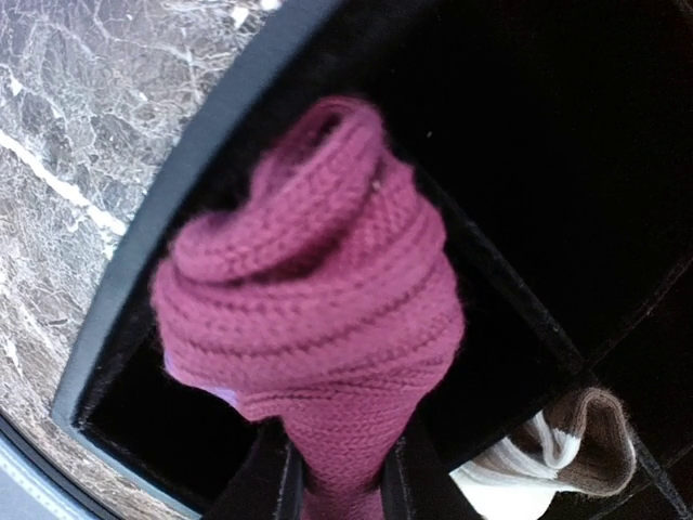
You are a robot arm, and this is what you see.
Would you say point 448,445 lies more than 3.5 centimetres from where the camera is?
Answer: Yes.
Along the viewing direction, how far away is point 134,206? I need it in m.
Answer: Depth: 0.123 metres.
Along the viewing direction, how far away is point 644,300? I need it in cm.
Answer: About 6.5 centimetres from the camera.
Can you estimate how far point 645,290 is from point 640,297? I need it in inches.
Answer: Approximately 0.1 inches.
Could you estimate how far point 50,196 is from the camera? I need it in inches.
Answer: Roughly 4.9 inches.
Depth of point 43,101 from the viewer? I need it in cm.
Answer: It's roughly 11.0 centimetres from the lens.
